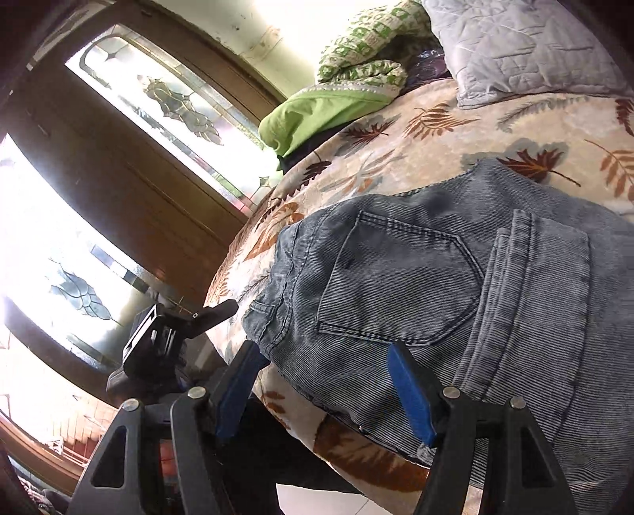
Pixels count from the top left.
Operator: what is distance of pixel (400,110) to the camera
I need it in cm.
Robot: 44.2
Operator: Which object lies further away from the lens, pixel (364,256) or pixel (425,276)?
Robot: pixel (364,256)
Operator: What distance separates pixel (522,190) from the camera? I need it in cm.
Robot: 13.8
